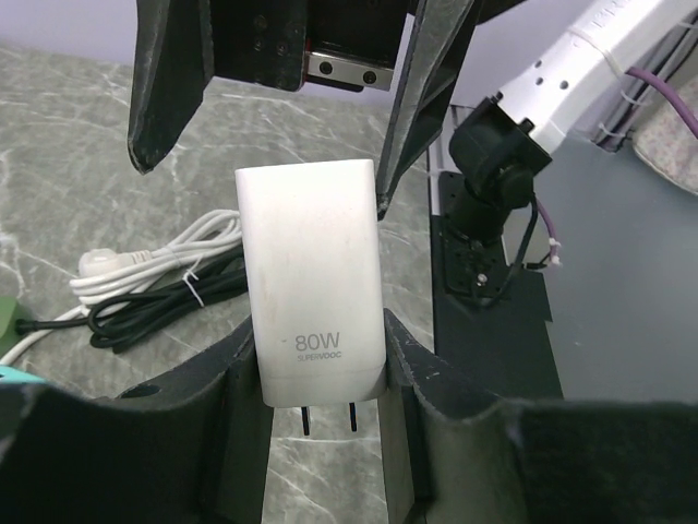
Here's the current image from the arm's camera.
Question: Hey, which is nearer the camera, the spot at [188, 454] or the spot at [265, 211]?
Answer: spot at [188, 454]

Question: Hey, which is nearer the camera, the spot at [407, 307] or the spot at [605, 258]?
Answer: spot at [407, 307]

Question: Hey, which is nearer the camera, the spot at [141, 352] or the spot at [575, 290]?
Answer: spot at [141, 352]

Question: How far back from the lens is the spot at [561, 69] (cm)?
Answer: 35.9

Question: How far does the spot at [605, 258] sit from the spot at [141, 352] (cm)?
Answer: 51.6

Question: How far do you reckon the spot at [575, 290] is from the spot at [265, 211] (cm)?
Answer: 46.7

